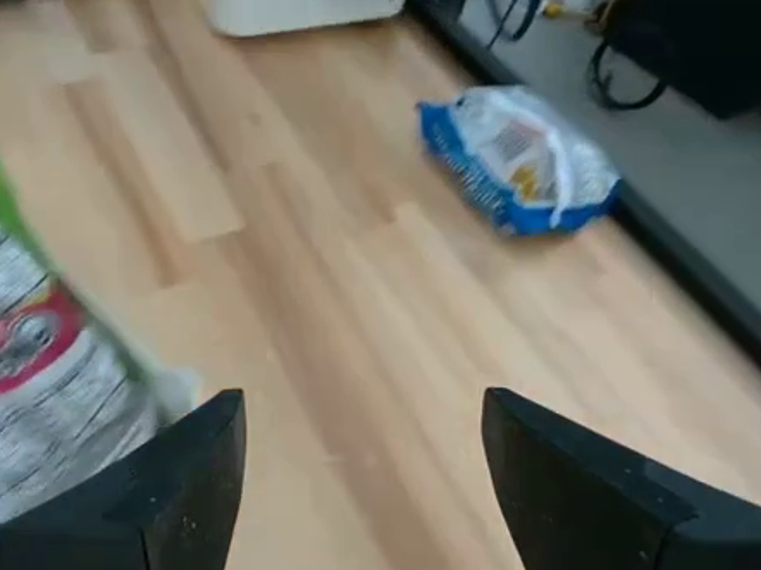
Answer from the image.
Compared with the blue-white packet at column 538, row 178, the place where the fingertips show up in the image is lower.
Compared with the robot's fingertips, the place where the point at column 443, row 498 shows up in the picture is lower.
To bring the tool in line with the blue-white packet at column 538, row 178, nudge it right.
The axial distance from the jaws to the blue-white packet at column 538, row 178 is 11.1 inches.
